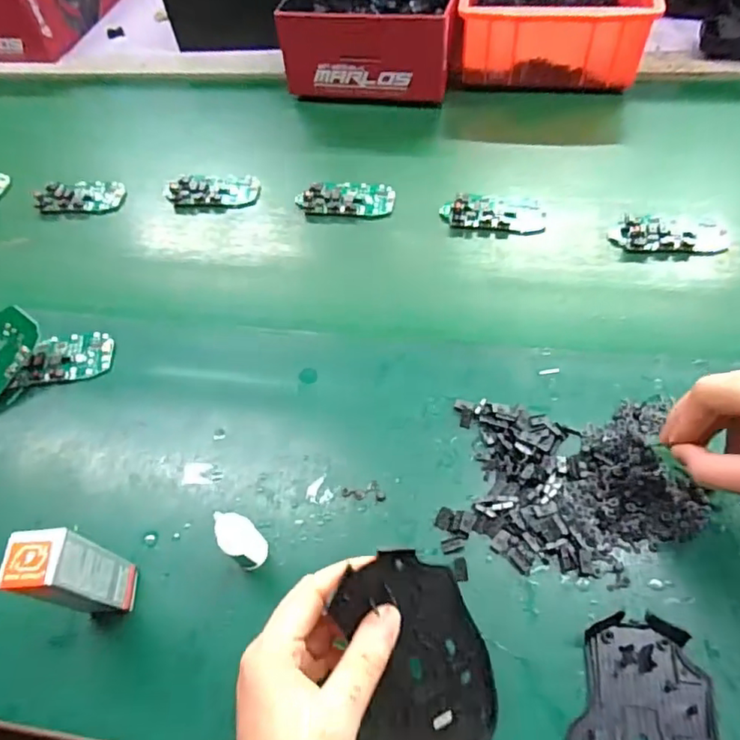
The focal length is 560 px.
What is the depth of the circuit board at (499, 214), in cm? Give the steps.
Opposite edges: (439, 209), (546, 219)
Physical size ≈ 10.2 cm
Apparent size = sqrt((546 - 439)^2 + (219 - 209)^2) = 107 px
Distance = focal length * physical size / apparent size = 560 * 10.2 / 107 = 53.4 cm
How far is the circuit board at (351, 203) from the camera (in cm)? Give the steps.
Opposite edges: (295, 197), (395, 203)
Physical size ≈ 10.0 cm
Apparent size = sqrt((395 - 295)^2 + (203 - 197)^2) = 100 px
Distance = focal length * physical size / apparent size = 560 * 10.0 / 100 = 56.0 cm
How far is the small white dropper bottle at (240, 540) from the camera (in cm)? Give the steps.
Opposite edges: (213, 513), (264, 563)
Physical size ≈ 4.4 cm
Apparent size = sqrt((264 - 213)^2 + (563 - 513)^2) = 71 px
Distance = focal length * physical size / apparent size = 560 * 4.4 / 71 = 34.7 cm
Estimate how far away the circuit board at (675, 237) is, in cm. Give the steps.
Opposite edges: (607, 235), (730, 239)
Physical size ≈ 11.0 cm
Apparent size = sqrt((730 - 607)^2 + (239 - 235)^2) = 123 px
Distance = focal length * physical size / apparent size = 560 * 11.0 / 123 = 50.1 cm
